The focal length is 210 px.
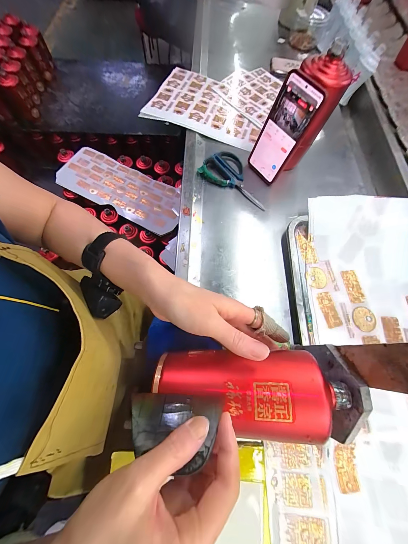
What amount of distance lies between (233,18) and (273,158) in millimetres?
797

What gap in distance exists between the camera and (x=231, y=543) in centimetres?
25.3

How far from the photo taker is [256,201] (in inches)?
17.18

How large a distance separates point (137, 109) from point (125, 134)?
0.13 meters

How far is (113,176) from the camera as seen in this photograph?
942 millimetres

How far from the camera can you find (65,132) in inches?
40.44

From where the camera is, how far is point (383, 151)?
549mm

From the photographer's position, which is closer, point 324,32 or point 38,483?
point 38,483

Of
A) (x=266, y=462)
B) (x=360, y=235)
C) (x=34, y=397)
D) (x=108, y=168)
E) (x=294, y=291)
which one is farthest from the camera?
(x=108, y=168)

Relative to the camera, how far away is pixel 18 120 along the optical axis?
3.204 ft

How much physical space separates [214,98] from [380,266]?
1.825 ft

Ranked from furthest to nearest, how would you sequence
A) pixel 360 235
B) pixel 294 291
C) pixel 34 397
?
pixel 360 235 → pixel 294 291 → pixel 34 397

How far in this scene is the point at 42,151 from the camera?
105.2 centimetres

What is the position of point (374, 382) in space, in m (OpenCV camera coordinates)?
(0.163, 0.105, 0.201)

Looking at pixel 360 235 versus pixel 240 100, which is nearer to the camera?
pixel 360 235

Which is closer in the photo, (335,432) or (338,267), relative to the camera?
(335,432)

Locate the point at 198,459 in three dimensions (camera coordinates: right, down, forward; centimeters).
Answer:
(-0.4, 14.8, 16.6)

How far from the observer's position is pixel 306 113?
1.149 ft

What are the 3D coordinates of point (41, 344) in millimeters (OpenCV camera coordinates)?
(-147, 66, 191)

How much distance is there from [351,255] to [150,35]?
162.4cm

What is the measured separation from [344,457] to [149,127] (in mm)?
1283

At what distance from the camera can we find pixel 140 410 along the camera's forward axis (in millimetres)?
198

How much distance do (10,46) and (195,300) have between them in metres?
1.50
